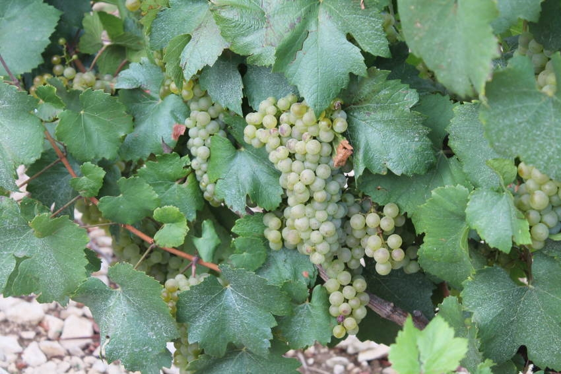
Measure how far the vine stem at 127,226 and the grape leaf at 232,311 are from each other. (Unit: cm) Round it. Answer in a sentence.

distance from the vine stem at 127,226 to the grape leaf at 232,311 is roughly 14 cm

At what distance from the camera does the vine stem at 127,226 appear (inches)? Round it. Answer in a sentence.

From the viewpoint of this photo, the vine stem at 127,226 is 37 in away.

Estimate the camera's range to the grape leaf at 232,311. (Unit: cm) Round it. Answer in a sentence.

From where the picture was taken, the grape leaf at 232,311 is about 87 cm away.

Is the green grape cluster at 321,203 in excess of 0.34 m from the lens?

Yep.

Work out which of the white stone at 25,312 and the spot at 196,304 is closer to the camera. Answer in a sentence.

Depth-wise, of the white stone at 25,312 and the spot at 196,304, the nearer is the spot at 196,304.

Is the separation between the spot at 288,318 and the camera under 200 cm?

Yep.

